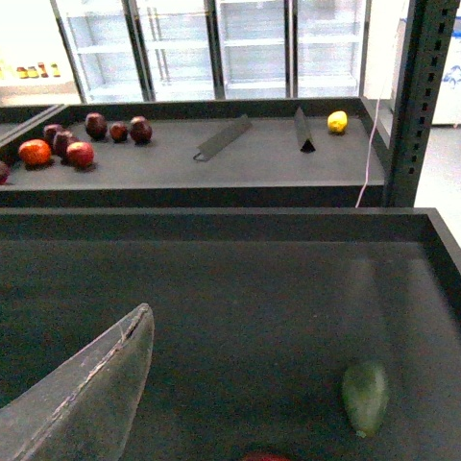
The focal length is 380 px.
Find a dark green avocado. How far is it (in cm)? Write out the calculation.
Location: (365, 397)
Endpoints: (361, 362), (371, 435)
Apparent span = sqrt((371 - 361)**2 + (435 - 362)**2) = 74 px
Real span ~ 8.8 cm
Distance = focal length * real span / apparent span = 380 * 8.8 / 74 = 45.2 cm
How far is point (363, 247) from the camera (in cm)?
79.4
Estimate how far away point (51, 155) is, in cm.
122.6
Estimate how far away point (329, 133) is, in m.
1.313
